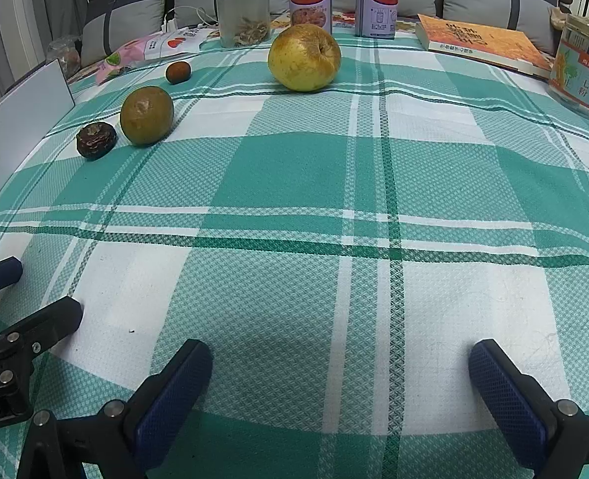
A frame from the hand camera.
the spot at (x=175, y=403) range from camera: 8.0 cm.
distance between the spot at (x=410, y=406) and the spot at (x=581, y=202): 18.4 cm.
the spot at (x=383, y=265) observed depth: 13.1 cm.
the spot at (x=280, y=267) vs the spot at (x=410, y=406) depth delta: 4.6 cm.
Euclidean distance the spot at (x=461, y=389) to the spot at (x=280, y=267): 9.2 cm.
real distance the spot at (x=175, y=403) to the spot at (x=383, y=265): 10.0 cm.
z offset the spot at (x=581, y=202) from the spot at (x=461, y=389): 4.8 cm.
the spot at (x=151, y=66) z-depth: 42.3 cm.
